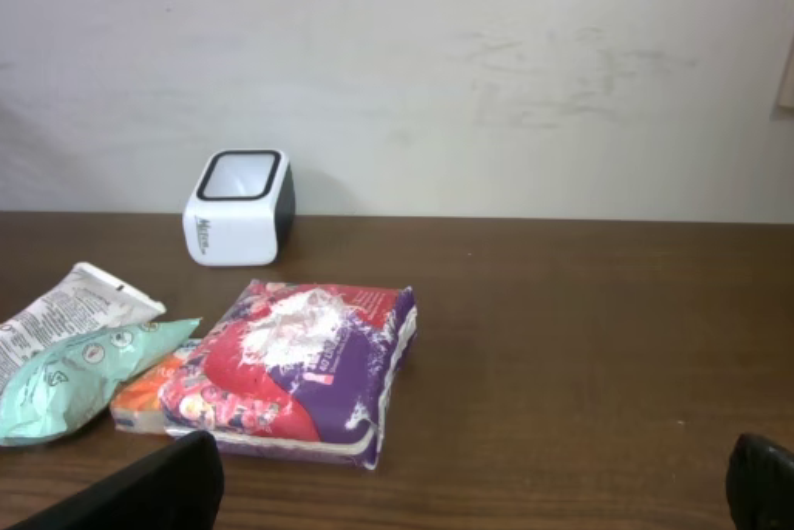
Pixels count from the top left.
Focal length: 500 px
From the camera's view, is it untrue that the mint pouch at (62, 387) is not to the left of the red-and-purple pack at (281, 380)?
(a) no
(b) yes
b
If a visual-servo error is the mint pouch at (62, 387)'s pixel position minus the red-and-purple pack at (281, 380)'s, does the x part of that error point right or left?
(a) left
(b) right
a
